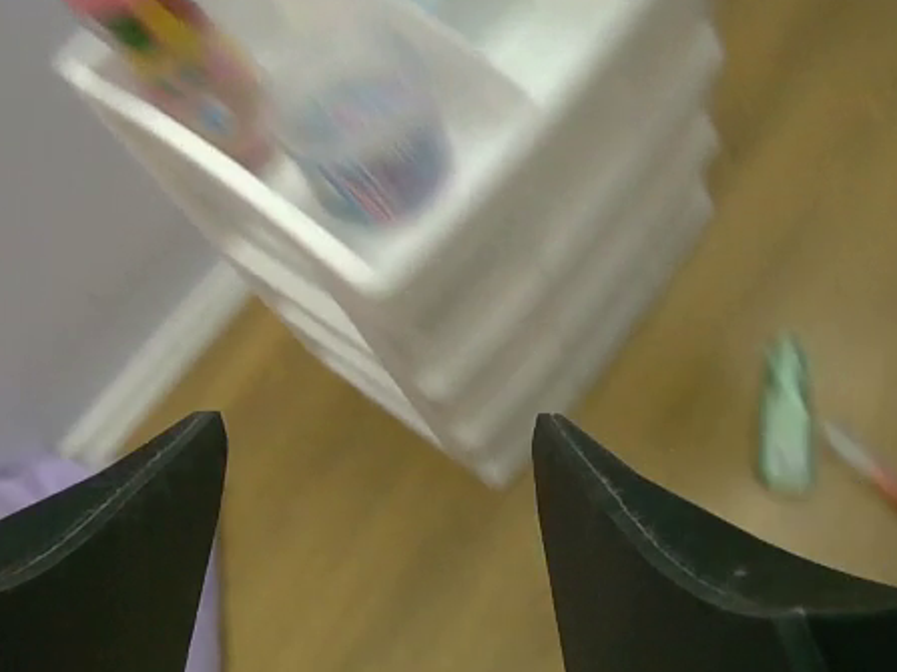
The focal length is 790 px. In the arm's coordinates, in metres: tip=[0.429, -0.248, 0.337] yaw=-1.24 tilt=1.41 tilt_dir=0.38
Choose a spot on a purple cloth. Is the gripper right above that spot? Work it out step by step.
Purple cloth: pixel (1, 492)
Where the gripper would land: (579, 660)
Error right in the image ≈ -0.349 m
Error up in the image ≈ 0.105 m
Image right, in the arm's axes = (cos(yaw), sin(yaw)) = (cos(-1.24), sin(-1.24)) = (0.325, -0.946)
Image up, in the arm's axes = (-sin(yaw), cos(yaw)) = (0.946, 0.325)
Move = error right × image right + error up × image up = -0.349 × (0.325, -0.946) + 0.105 × (0.946, 0.325) = (-0.014, 0.364) m
Goal = tip + move = (0.429, -0.248) + (-0.014, 0.364) = (0.415, 0.116) m
Length of the move = √((-0.014)² + 0.364²) = 0.364 m
Lined up (within 0.02 m)? 0.364 ≥ 0.02, so no
